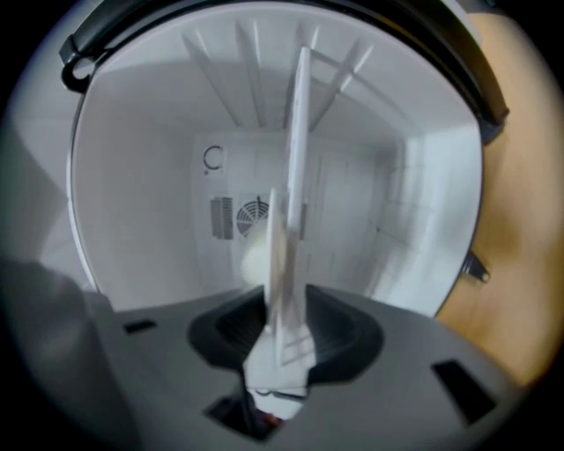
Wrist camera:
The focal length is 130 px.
- Is the spot at pixel (337, 145) farther from the camera than the spot at pixel (174, 277), or is it the other way around? Return JSON.
- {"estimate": "spot at pixel (337, 145)"}
- Point to the round fan grille. Return JSON.
- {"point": [252, 216]}
